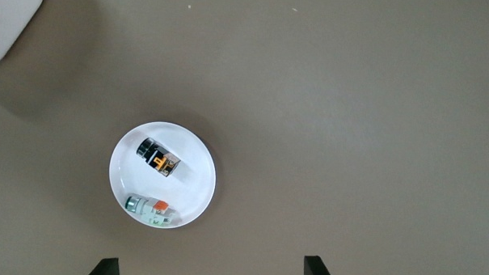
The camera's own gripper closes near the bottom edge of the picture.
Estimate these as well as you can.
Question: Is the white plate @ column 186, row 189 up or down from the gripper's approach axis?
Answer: down

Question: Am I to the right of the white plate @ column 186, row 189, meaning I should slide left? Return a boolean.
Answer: true

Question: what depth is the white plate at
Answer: 54.2 centimetres

